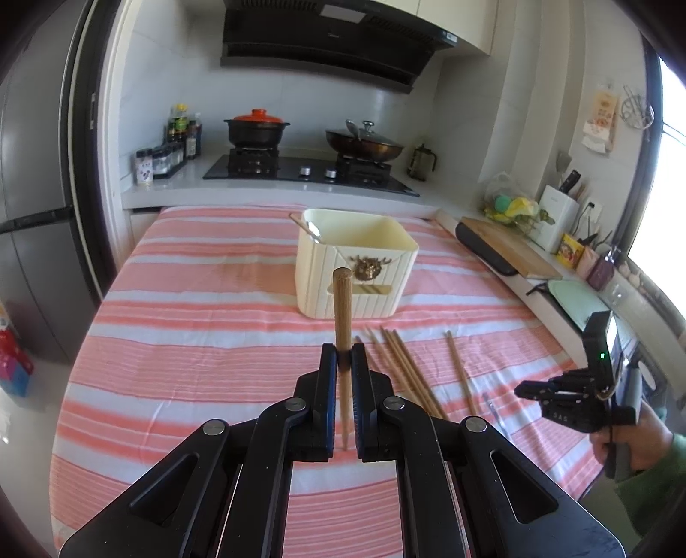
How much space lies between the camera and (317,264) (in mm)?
342

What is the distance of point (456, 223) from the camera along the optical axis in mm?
784

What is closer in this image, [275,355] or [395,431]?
[395,431]

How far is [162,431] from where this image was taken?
202 millimetres

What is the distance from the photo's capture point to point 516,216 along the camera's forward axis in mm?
844

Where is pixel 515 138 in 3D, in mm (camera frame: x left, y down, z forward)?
(-757, -632, 836)

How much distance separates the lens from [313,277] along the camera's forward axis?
35.5cm

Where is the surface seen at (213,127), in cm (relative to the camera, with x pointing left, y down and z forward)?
(58.9, -72.4, 96.4)

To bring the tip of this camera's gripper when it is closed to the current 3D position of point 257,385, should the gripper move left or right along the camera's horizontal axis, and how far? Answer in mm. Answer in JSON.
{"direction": "left", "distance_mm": 97}

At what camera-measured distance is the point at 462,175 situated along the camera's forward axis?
1.012 m

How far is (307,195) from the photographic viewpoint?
72.3 centimetres

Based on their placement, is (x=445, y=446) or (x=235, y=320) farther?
(x=235, y=320)

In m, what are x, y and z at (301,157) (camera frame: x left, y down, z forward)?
(0.185, -0.590, 1.131)

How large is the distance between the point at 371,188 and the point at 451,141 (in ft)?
1.869

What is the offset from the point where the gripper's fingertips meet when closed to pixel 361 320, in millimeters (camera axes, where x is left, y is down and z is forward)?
(-33, 22, 280)

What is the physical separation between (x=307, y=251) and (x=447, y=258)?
44.7 centimetres

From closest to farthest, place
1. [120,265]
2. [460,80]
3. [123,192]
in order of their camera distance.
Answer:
1. [123,192]
2. [120,265]
3. [460,80]

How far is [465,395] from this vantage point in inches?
12.64

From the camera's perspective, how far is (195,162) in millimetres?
860

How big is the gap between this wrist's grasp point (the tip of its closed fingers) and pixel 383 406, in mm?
56

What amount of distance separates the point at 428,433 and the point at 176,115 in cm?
127.4

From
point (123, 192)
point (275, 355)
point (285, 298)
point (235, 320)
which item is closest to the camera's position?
point (275, 355)

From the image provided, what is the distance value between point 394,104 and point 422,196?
60.5 centimetres

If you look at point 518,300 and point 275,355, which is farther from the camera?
point 518,300

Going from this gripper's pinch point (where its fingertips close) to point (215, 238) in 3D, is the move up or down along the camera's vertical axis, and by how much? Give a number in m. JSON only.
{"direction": "up", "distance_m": 0.133}

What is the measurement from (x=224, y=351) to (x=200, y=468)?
0.951 ft

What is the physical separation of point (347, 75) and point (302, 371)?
3.960 feet
